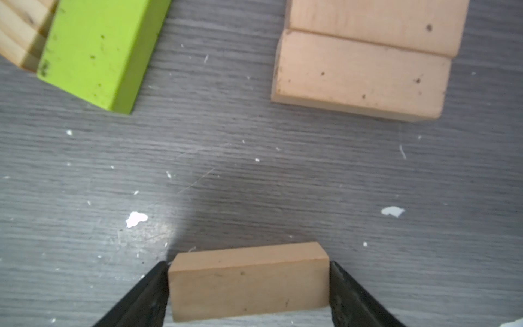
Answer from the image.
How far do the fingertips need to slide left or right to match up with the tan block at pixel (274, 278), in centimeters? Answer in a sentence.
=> Taken left-right from the claw, the tan block at pixel (274, 278) is located 1.1 cm to the right.
